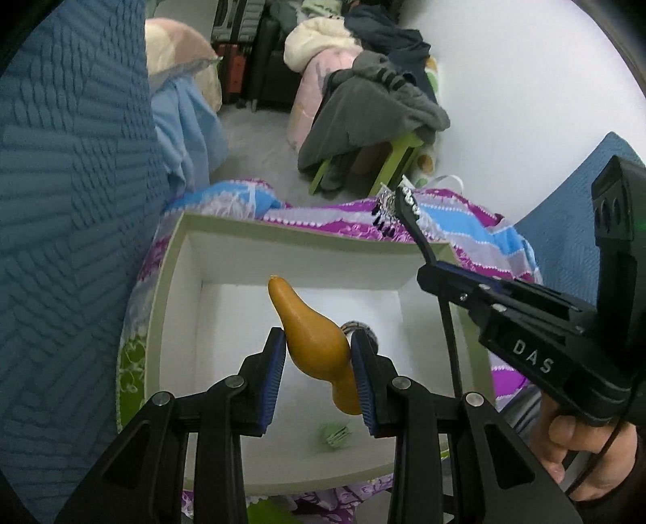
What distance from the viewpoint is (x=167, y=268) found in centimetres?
13.9

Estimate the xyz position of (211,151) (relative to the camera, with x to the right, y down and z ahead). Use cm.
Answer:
(-21.8, -24.8, 44.0)

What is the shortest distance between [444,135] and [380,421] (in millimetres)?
1040

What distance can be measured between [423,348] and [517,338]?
0.188m

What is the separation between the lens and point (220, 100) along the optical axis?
57.1 centimetres

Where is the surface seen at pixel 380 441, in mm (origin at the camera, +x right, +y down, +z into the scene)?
(65, 174, 203)

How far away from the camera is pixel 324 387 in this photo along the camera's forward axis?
0.225 meters

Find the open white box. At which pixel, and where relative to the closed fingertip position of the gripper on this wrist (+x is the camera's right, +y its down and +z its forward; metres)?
[174, 290], offset (-0.100, -0.021, 0.023)

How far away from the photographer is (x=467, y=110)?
25.19 inches

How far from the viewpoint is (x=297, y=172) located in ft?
3.443

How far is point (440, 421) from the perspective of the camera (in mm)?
61

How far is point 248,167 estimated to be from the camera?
989mm

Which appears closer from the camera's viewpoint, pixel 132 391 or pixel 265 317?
pixel 132 391

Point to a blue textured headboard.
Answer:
(72, 201)

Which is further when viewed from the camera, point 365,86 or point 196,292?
point 365,86

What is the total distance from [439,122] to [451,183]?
7.45 inches

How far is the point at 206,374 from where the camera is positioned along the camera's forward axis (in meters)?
0.201

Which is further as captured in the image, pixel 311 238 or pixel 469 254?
pixel 469 254

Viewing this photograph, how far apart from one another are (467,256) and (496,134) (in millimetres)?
534
